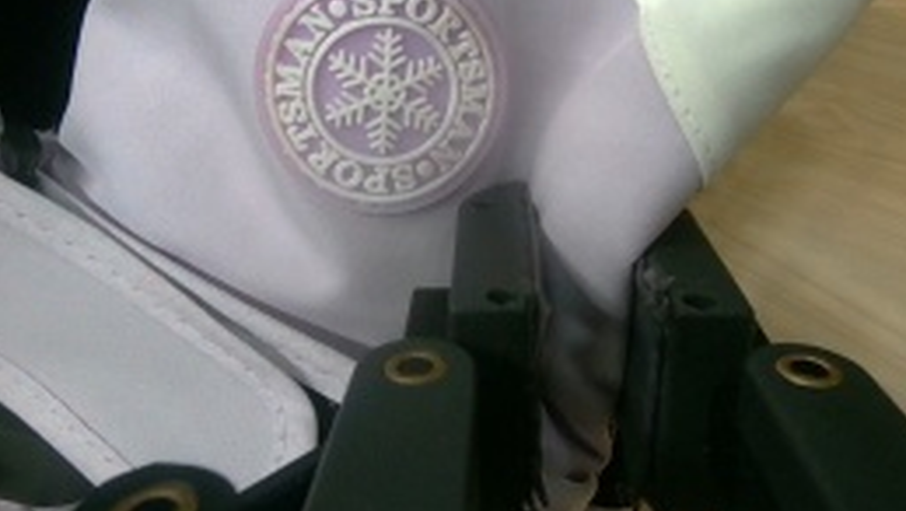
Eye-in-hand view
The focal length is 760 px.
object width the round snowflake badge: 0.028 m
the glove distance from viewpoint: 0.094 m
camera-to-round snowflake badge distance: 0.091 m
